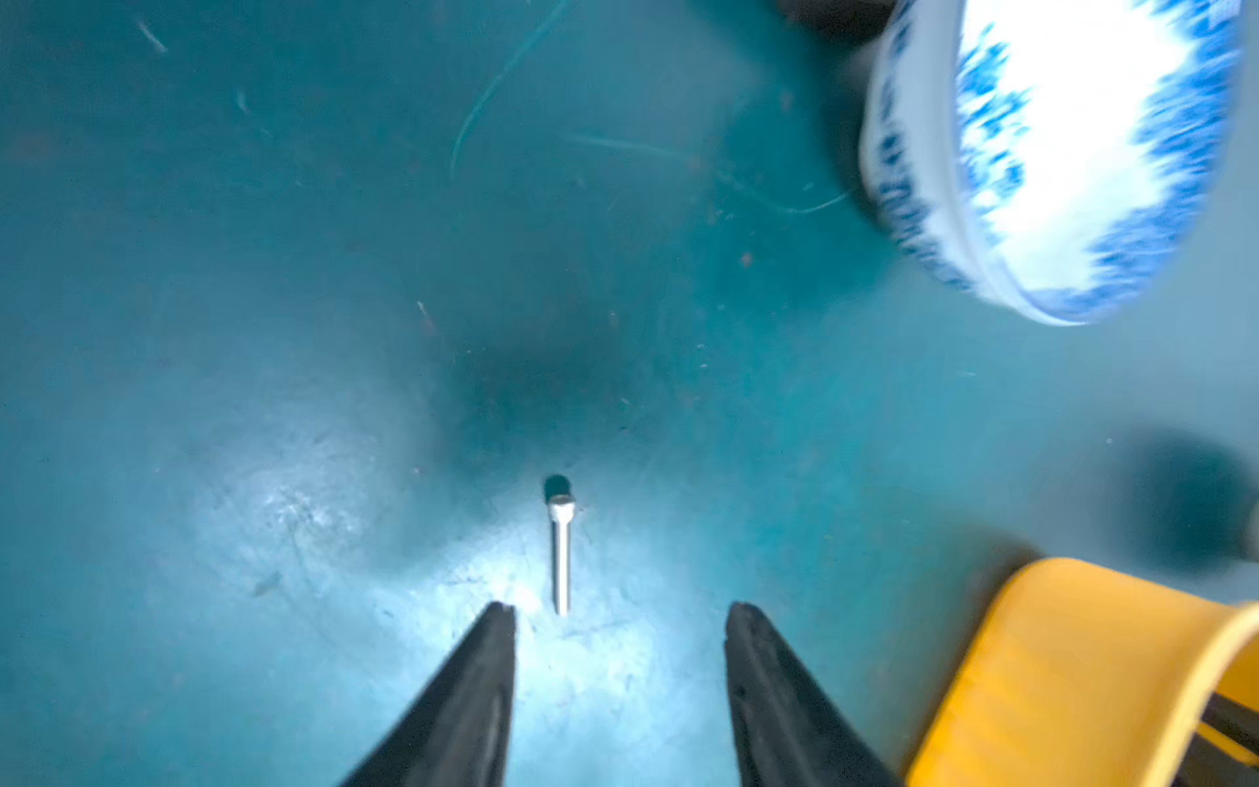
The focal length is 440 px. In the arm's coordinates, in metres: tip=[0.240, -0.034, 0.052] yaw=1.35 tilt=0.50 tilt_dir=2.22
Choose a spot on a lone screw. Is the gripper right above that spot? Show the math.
Lone screw: at (561, 555)
Spot straight below the gripper: (578, 543)
Error right in the image ≈ -0.004 m
Error up in the image ≈ -0.003 m
Image right, in the arm's axes = (cos(yaw), sin(yaw)) = (cos(1.35), sin(1.35)) = (0.219, 0.976)
Image up, in the arm's axes = (-sin(yaw), cos(yaw)) = (-0.976, 0.219)
Move = error right · image right + error up · image up = -0.004 · (0.219, 0.976) + (-0.003) · (-0.976, 0.219) = (0.002, -0.005) m
Target = tip + move = (0.240, -0.034) + (0.002, -0.005) = (0.242, -0.039) m
Distance to move = √(0.002² + (-0.005)²) = 0.005 m
Lined up (within 0.02 m)? 0.005 < 0.02, so yes
